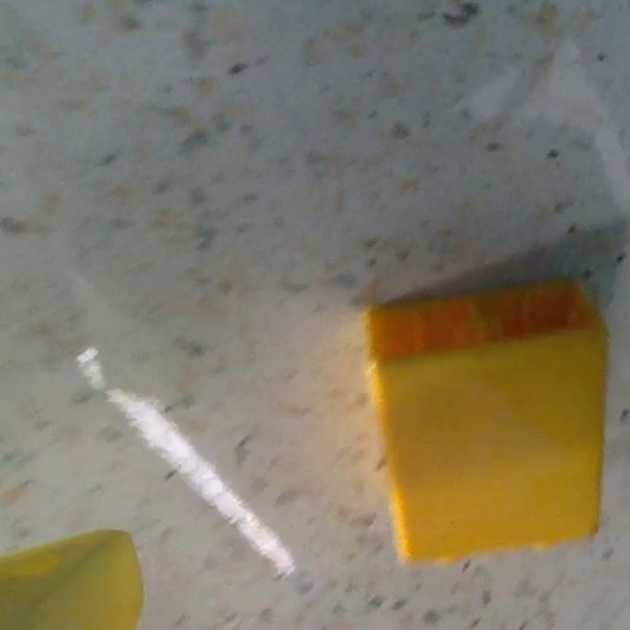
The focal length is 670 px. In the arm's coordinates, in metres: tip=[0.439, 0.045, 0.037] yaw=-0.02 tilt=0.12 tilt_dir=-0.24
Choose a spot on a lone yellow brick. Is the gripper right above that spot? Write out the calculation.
Lone yellow brick: at (494, 422)
Where the gripper would land: (384, 525)
Error right in the picture ≈ 0.015 m
Error up in the picture ≈ 0.019 m
Picture right, in the arm's axes = (cos(yaw), sin(yaw)) = (cos(-0.02), sin(-0.02)) = (1.000, -0.020)
Picture up, in the arm's axes = (-sin(yaw), cos(yaw)) = (0.020, 1.000)
Move = error right × picture right + error up × picture up = 0.015 × (1.000, -0.020) + 0.019 × (0.020, 1.000) = (0.015, 0.019) m
Goal = tip + move = (0.439, 0.045) + (0.015, 0.019) = (0.454, 0.064) m
Distance to move = √(0.015² + 0.019²) = 0.024 m
Lined up (within 0.02 m)? 0.024 ≥ 0.02, so no
